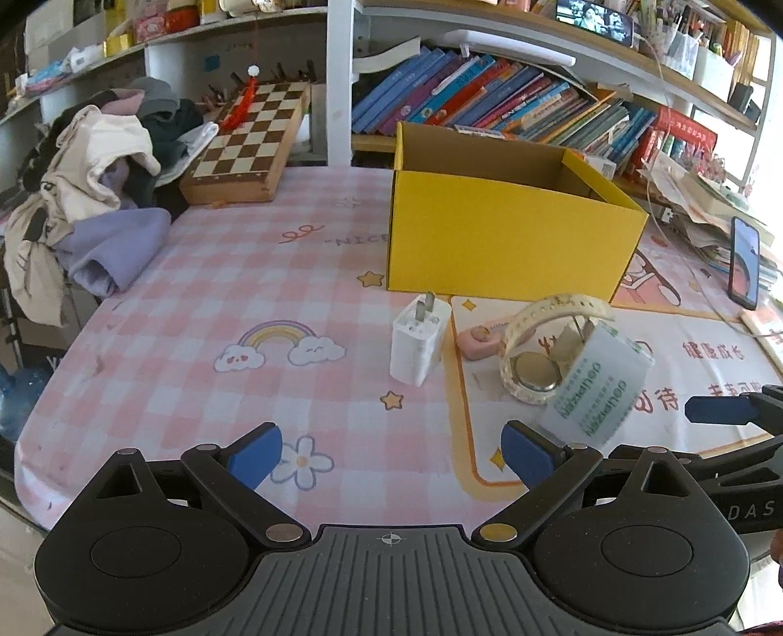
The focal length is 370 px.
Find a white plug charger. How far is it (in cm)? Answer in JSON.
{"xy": [419, 343], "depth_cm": 23.0}
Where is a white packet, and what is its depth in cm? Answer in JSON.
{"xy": [595, 389], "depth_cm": 18.0}
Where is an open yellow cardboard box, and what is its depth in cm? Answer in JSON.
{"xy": [509, 240], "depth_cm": 29.3}
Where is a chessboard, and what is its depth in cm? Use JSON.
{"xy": [245, 147], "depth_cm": 45.6}
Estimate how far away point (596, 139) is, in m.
0.587
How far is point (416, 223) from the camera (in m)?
0.287
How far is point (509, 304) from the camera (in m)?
0.335
